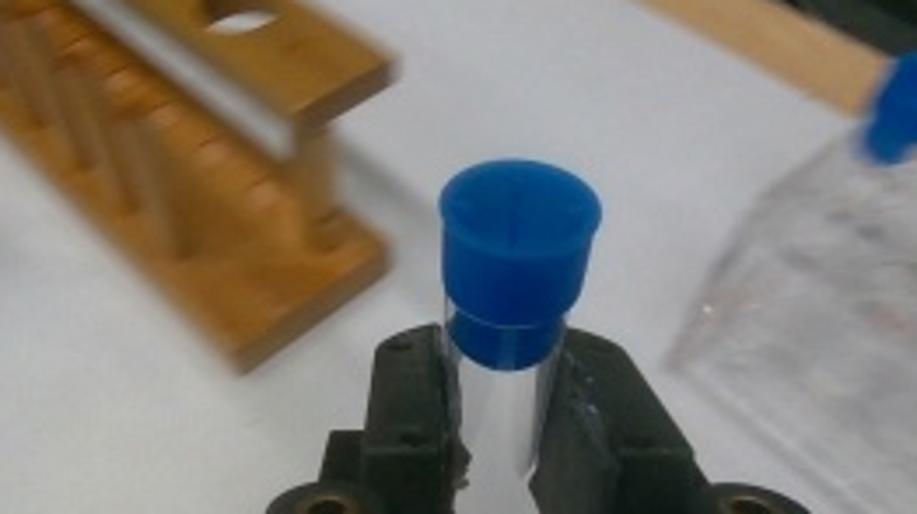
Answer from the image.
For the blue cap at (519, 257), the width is 1.3 cm.
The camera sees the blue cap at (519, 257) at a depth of 6.5 cm.
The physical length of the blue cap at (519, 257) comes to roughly 2.0 cm.
